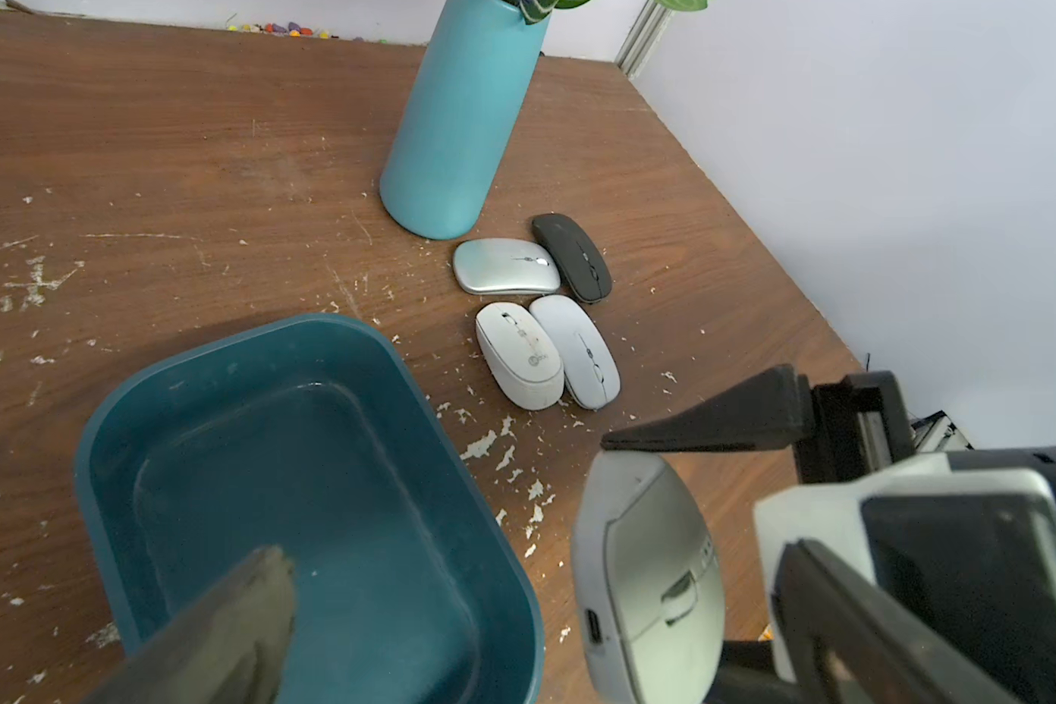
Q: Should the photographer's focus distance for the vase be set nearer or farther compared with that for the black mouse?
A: Nearer.
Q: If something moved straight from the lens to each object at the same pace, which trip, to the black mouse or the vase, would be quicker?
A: The vase.
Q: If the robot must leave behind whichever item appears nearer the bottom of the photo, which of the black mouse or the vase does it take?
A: The vase.
